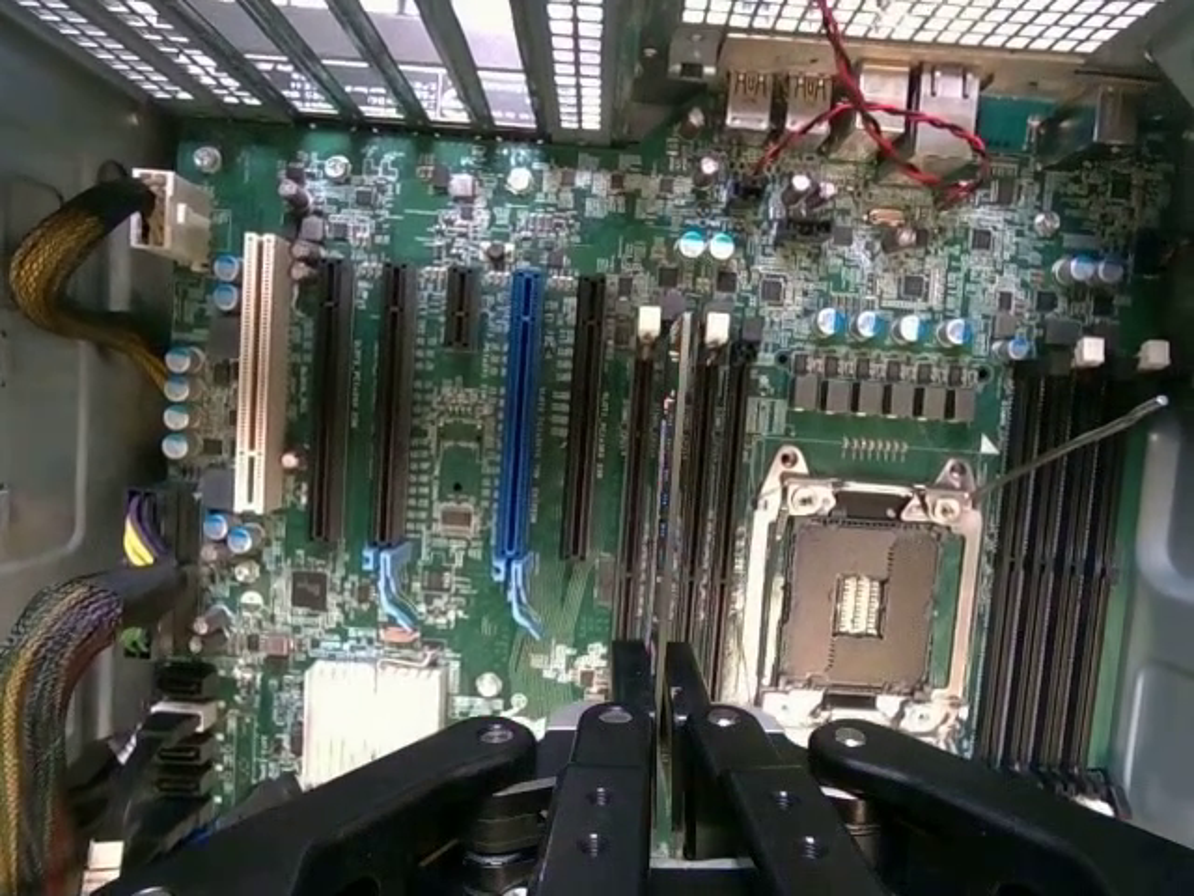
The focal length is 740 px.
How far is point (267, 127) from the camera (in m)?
0.233
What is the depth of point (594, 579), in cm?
24.4
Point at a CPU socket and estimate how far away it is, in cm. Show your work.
Location: (868, 605)
Edge pixels: (745, 579), (974, 603)
Size in pixels = sqrt((974 - 745)^2 + (603 - 579)^2) = 230 px
Real size ≈ 7.7 cm
Distance from the camera = focal length * real size / size in pixels = 740 * 7.7 / 230 = 24.8 cm
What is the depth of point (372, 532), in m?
0.232
